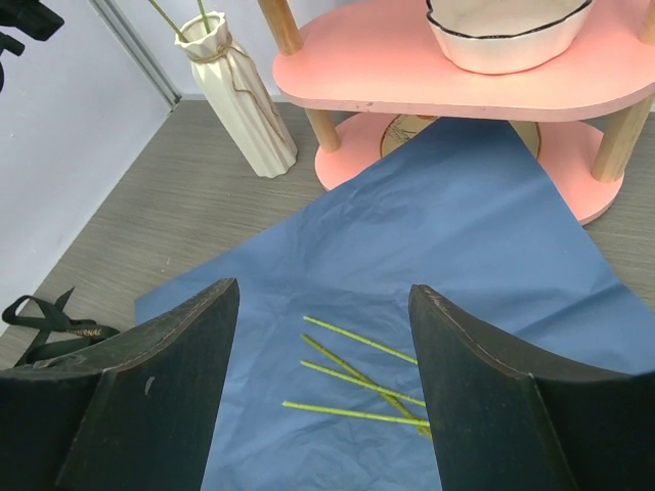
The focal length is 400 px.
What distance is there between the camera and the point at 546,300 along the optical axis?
1.376 feet

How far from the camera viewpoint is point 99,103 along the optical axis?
2.584ft

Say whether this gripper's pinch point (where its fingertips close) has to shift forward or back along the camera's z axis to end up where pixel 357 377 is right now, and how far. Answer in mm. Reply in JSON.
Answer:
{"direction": "forward", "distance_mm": 291}

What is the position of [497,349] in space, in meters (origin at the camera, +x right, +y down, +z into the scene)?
(0.036, 0.022, 0.085)

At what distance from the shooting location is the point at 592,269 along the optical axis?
41.2cm

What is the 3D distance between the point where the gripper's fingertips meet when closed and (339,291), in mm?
359

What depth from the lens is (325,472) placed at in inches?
15.76

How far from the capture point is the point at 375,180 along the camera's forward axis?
20.26 inches

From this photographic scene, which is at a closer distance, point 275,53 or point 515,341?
point 515,341

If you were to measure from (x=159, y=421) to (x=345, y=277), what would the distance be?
429 mm

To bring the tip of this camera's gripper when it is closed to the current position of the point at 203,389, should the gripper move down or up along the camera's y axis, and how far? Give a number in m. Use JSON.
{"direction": "down", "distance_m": 0.022}

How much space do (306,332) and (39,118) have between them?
0.626 metres

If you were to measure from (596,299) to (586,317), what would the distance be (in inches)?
0.88

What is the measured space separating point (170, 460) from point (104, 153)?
872mm

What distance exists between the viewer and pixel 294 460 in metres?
0.415

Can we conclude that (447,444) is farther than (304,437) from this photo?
No

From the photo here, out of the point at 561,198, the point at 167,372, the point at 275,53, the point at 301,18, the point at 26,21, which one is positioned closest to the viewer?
the point at 167,372

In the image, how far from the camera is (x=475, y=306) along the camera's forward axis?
442mm

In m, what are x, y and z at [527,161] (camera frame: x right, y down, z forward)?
(0.219, -0.093, 0.440)

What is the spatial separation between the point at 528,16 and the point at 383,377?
37.4cm

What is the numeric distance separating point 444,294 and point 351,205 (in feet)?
0.530

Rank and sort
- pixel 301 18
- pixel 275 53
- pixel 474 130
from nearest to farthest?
pixel 474 130, pixel 301 18, pixel 275 53

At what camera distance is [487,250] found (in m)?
0.448

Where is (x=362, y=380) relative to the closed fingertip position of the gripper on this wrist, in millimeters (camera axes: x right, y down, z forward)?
(40, 129, 288)

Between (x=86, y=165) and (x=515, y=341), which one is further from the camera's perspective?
(x=86, y=165)

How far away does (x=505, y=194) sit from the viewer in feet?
1.458

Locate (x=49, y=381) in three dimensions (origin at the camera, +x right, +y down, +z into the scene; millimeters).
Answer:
(-36, 17, 51)
